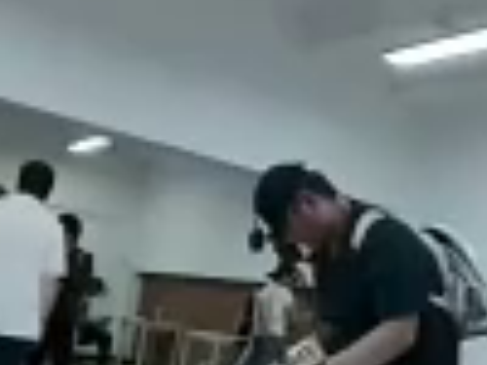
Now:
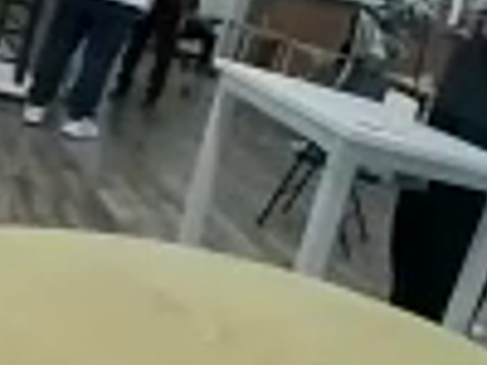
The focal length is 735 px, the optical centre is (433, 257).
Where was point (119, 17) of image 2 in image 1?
[11, 350]
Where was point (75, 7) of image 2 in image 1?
out of view
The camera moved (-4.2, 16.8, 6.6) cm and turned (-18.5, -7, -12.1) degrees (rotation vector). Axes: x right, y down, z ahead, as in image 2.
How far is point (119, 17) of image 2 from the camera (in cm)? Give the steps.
In image 1: (11, 350)
Lens distortion: too large to triangulate
Estimated depth: about 354.5 cm
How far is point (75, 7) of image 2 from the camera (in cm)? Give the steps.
In image 1: out of view, so can't triangulate
Estimated depth: about 349.6 cm
